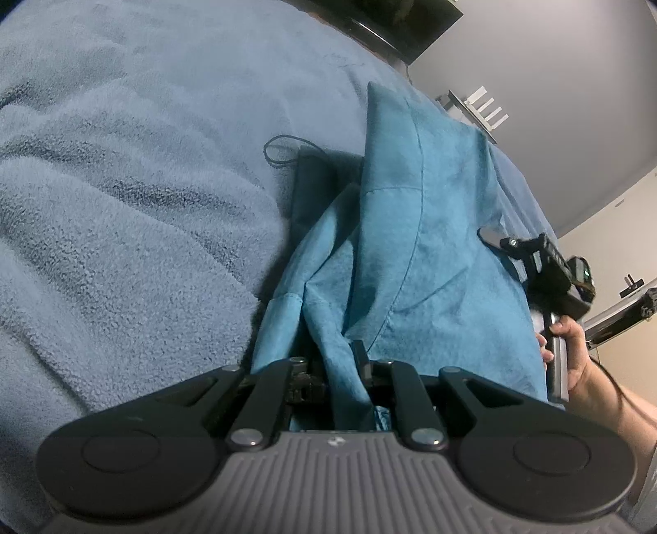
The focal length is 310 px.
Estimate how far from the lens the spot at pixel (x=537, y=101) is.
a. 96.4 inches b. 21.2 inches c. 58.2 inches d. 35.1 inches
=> c. 58.2 inches
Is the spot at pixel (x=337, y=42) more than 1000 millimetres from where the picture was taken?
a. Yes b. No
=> b. No
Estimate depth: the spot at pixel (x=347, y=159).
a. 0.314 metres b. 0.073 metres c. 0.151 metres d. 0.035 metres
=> a. 0.314 metres
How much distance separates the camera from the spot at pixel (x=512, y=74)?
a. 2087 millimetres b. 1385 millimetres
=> b. 1385 millimetres
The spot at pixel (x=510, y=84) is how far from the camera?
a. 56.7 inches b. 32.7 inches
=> a. 56.7 inches
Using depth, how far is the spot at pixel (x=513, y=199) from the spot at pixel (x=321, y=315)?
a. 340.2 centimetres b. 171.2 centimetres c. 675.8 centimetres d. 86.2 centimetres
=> d. 86.2 centimetres
